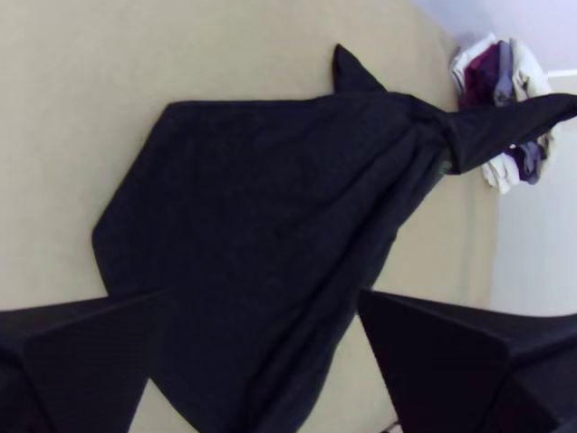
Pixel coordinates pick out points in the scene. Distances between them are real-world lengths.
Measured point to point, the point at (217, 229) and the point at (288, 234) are 3 inches apart.
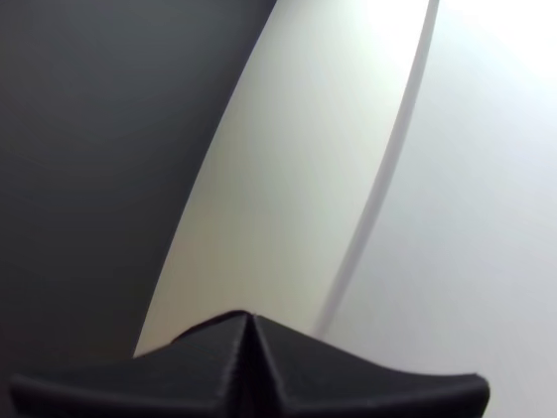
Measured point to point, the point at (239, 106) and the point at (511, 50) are 28 inches apart.
